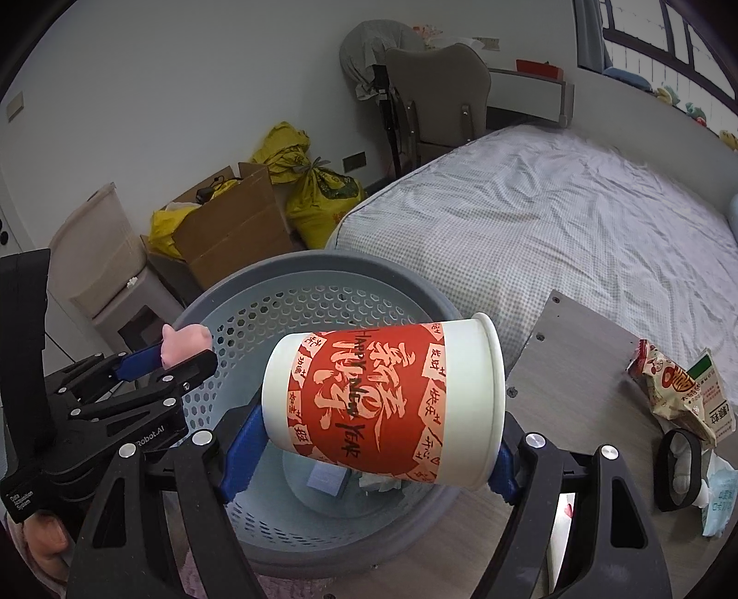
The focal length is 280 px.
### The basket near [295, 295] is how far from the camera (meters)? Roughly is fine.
0.29m from the camera.

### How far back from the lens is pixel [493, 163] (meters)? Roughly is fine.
About 0.63m.

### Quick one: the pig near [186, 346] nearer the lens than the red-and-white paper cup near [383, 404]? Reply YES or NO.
NO.

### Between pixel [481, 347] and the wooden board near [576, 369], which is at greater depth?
I'd go with the wooden board near [576, 369].

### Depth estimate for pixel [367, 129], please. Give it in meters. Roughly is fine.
1.38m.

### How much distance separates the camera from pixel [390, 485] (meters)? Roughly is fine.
Roughly 0.31m from the viewpoint.

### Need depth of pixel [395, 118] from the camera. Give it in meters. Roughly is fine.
1.18m, roughly.

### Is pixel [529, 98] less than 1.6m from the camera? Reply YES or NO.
YES.

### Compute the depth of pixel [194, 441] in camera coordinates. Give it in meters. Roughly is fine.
Maybe 0.07m.

